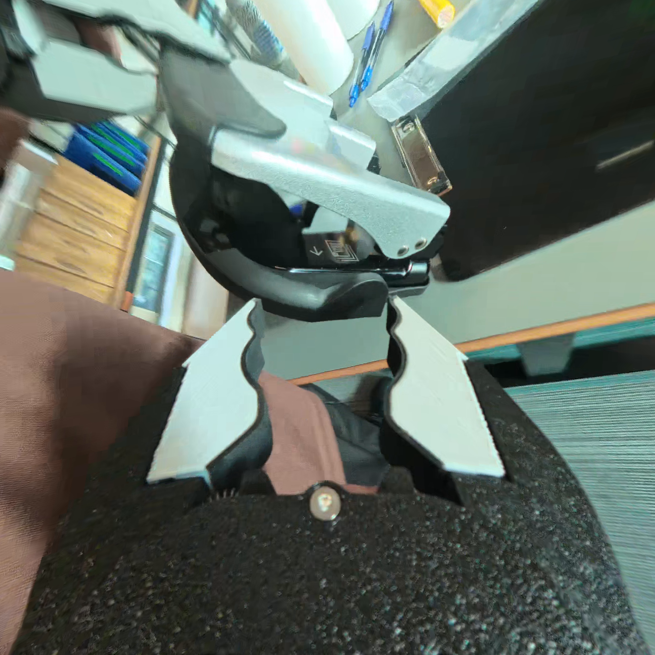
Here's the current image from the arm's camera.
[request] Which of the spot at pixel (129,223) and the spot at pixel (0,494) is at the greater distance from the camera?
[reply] That's the spot at pixel (129,223).
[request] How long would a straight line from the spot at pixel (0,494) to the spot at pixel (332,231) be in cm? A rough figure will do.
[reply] Around 24 cm.
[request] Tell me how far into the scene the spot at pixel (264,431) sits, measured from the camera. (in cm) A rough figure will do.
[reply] Estimated at 7 cm.
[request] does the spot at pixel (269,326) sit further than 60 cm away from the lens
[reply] nope
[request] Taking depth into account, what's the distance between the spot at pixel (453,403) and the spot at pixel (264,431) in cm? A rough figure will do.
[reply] 5 cm
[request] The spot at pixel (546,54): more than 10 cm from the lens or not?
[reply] yep
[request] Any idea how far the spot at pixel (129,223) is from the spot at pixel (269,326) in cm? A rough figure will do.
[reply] Approximately 159 cm.
